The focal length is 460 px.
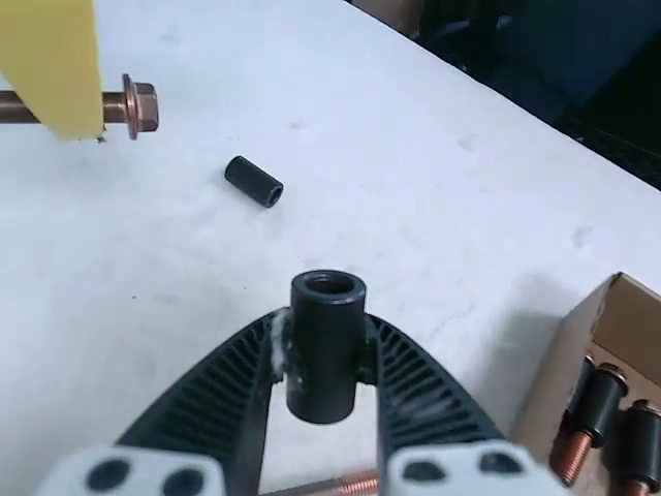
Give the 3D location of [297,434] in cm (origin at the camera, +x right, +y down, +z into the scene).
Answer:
(-1.9, 8.4, 21.2)

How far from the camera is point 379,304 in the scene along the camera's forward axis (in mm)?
268

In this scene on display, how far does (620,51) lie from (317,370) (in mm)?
462

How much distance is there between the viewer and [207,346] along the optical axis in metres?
0.226

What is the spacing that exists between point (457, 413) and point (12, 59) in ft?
0.387

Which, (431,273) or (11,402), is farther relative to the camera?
(431,273)

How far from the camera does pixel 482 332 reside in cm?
27.5

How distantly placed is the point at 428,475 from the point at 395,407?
0.018 m

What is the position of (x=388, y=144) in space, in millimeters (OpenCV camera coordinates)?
(38, -82, 365)

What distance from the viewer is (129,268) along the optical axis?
0.790ft

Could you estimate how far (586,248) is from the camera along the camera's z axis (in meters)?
0.348

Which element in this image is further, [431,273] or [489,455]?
[431,273]

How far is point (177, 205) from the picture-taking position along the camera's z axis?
0.900 feet

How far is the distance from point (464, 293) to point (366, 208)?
85 millimetres

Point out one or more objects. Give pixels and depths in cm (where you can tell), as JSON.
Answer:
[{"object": "black sleeve", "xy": [327, 346], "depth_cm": 12.0}, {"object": "loose sleeve", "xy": [255, 180], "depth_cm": 28.4}, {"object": "box wall", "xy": [608, 311]}]

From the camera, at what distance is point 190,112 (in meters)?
0.329

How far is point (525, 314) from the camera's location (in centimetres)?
29.2
